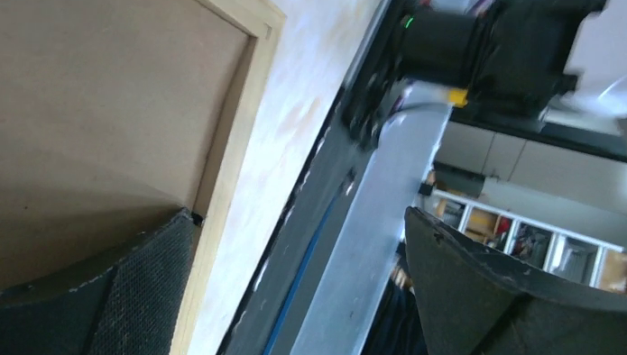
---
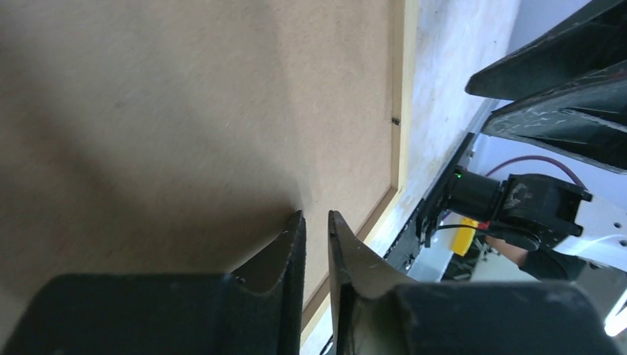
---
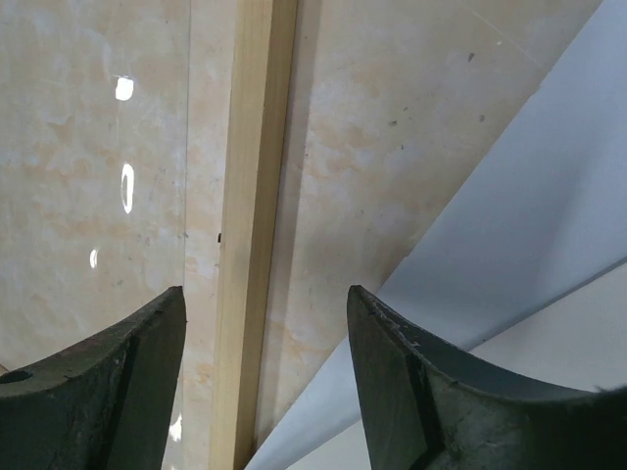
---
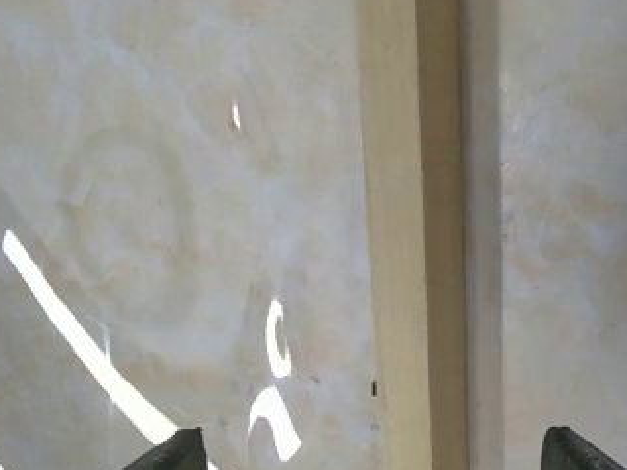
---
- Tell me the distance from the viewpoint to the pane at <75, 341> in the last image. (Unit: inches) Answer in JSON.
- {"estimate_in": 12.2}
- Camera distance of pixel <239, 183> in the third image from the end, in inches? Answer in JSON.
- {"estimate_in": 4.8}
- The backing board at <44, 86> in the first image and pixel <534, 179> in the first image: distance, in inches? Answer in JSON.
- {"estimate_in": 185.2}
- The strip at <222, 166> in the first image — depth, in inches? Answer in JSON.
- {"estimate_in": 6.1}
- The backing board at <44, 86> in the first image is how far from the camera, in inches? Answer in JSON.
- {"estimate_in": 3.6}
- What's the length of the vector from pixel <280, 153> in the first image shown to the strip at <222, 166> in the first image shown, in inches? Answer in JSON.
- {"estimate_in": 2.9}
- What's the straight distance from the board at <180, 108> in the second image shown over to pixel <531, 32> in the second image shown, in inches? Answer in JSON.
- {"estimate_in": 25.9}
